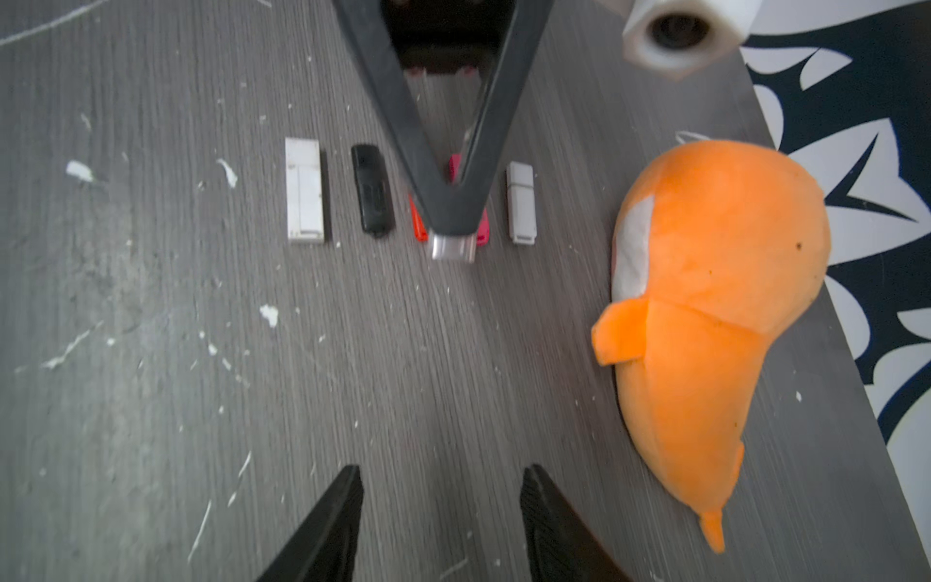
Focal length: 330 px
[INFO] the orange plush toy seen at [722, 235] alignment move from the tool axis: 0.139 m to the right; 0.038 m up.
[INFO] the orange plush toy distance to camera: 0.166 m.
